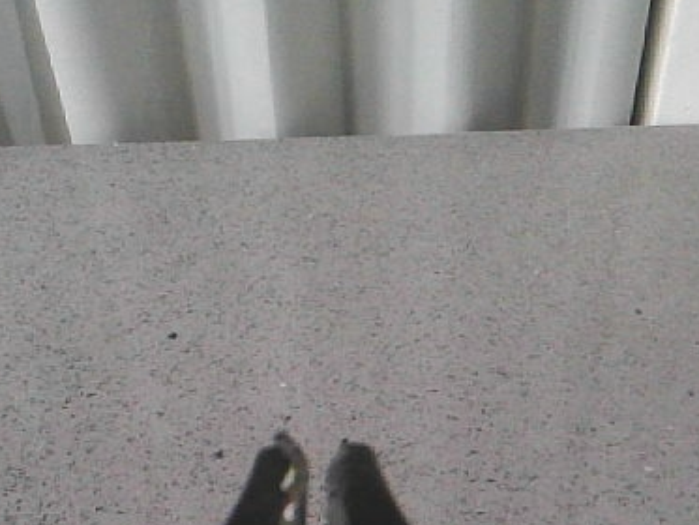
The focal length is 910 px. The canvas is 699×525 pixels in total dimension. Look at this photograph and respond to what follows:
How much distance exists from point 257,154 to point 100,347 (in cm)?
20.8

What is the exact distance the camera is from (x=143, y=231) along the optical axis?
0.580 m

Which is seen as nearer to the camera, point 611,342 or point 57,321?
point 611,342

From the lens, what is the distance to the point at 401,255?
54.7 cm

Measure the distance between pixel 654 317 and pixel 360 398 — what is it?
164mm

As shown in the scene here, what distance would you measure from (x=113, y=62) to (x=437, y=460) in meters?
0.389

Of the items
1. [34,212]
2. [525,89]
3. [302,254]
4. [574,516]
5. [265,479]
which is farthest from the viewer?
[525,89]

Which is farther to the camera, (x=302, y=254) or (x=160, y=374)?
(x=302, y=254)

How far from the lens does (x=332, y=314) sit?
50.9 centimetres

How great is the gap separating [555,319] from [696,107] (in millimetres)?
239

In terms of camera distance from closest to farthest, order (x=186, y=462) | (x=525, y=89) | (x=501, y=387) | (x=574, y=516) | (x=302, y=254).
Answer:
(x=574, y=516) < (x=186, y=462) < (x=501, y=387) < (x=302, y=254) < (x=525, y=89)

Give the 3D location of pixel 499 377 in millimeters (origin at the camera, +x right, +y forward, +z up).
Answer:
(75, 465, -58)

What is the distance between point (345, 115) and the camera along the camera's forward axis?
27.17 inches

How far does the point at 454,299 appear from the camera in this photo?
514mm

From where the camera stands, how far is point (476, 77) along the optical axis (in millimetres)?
657

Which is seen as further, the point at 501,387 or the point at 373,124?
the point at 373,124

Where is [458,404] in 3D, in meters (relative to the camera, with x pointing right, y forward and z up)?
(0.053, 0.452, -0.069)

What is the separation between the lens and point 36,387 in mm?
473

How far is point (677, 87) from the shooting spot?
2.092ft

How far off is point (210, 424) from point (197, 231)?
0.166 m

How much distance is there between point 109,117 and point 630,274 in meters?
0.388

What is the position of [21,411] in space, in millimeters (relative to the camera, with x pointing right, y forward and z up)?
(-166, 460, -76)

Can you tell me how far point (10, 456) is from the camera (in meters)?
0.437
